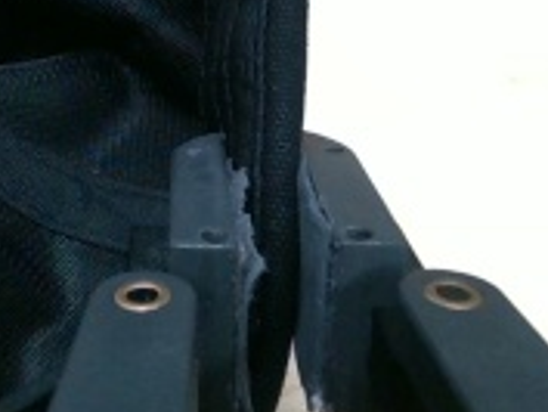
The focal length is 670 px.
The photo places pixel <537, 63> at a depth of 172 millimetres.
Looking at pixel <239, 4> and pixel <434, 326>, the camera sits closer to pixel <434, 326>.
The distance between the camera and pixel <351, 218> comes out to 79 millimetres.
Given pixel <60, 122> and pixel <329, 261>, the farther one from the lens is pixel <60, 122>.
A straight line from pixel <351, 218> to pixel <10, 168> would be 62 millimetres long.
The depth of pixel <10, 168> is 110 millimetres.
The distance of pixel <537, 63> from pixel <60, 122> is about 117 millimetres.
